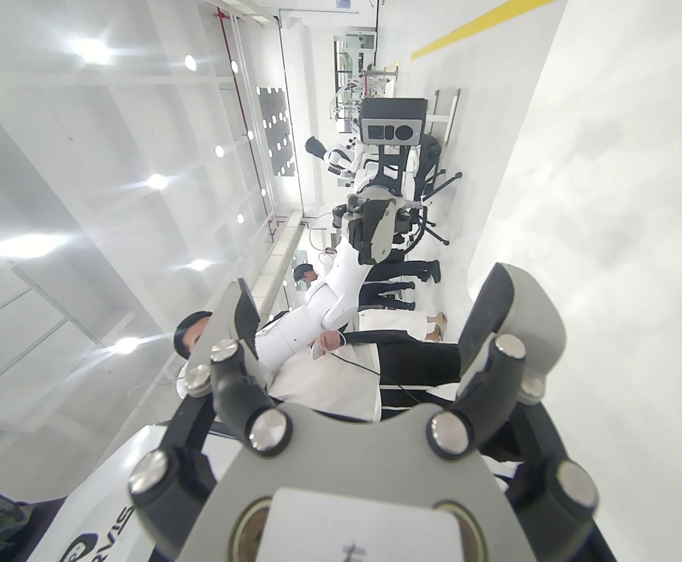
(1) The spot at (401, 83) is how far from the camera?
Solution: 450cm
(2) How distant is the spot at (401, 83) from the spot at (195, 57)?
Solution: 387cm
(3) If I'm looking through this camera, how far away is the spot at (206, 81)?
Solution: 465cm
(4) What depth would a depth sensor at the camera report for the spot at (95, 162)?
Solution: 307cm
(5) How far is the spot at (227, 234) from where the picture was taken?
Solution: 528cm
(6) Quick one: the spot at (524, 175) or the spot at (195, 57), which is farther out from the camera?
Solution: the spot at (195, 57)
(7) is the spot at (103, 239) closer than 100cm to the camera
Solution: no
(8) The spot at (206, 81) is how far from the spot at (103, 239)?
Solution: 360cm
